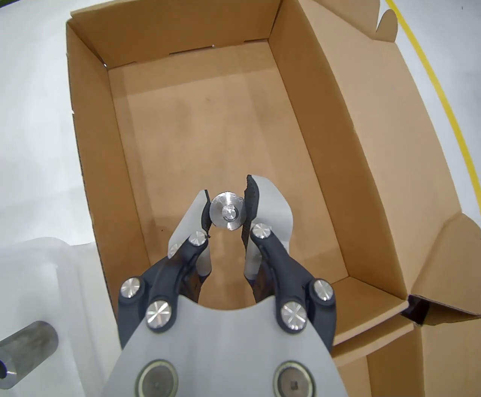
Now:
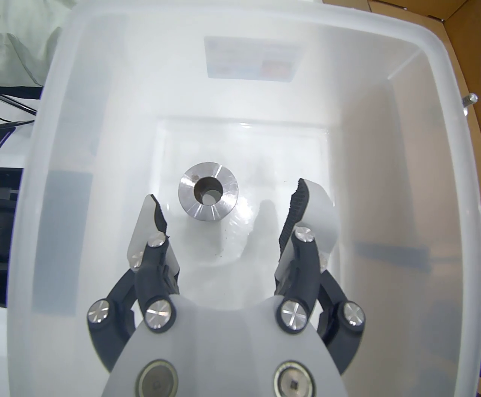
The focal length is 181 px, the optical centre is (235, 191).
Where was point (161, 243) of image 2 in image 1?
on the gripper
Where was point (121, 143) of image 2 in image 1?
out of view
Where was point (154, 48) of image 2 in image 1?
out of view
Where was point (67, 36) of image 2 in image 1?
out of view
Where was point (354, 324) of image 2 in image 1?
on the gripper
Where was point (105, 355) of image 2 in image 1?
on the gripper
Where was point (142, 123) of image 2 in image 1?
out of view
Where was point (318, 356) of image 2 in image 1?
on the gripper
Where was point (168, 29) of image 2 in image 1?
out of view
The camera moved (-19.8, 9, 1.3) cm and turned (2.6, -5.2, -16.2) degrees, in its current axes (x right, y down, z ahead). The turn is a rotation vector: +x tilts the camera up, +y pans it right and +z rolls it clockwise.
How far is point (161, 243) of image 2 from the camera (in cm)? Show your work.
Same point in image 1: it moves with the camera, so can't triangulate
Depth ≈ 8.4 cm
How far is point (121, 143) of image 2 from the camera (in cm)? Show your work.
Same point in image 1: out of view, so can't triangulate
Depth ≈ 13.6 cm
